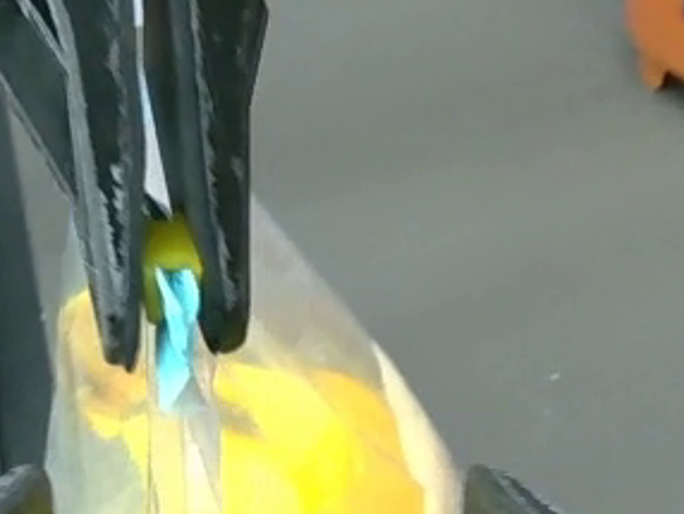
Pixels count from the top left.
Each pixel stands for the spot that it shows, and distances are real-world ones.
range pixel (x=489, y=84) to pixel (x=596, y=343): 8.9 in
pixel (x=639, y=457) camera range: 15.5 in
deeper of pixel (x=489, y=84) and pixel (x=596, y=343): Pixel (x=489, y=84)
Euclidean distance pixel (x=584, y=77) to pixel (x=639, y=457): 11.2 in
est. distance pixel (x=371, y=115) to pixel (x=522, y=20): 5.4 in
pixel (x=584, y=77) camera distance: 23.7 in
